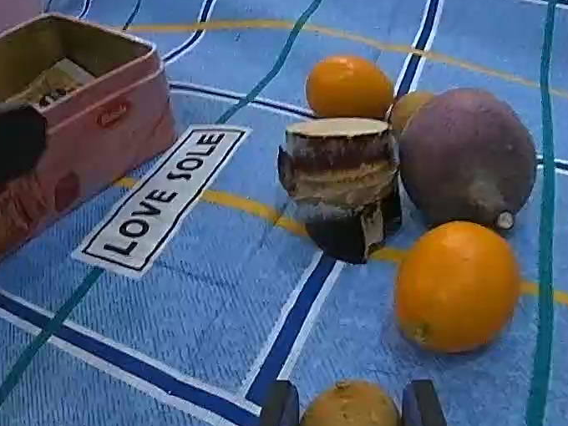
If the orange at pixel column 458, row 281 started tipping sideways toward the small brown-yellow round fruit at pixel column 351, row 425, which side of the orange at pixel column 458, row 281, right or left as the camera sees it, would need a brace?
Left.
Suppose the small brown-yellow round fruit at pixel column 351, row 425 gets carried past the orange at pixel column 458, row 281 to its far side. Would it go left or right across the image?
Right.
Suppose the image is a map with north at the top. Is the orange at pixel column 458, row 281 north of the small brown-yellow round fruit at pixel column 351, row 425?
Yes.
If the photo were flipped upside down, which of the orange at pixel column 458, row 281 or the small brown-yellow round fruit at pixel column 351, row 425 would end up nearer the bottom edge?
The orange.
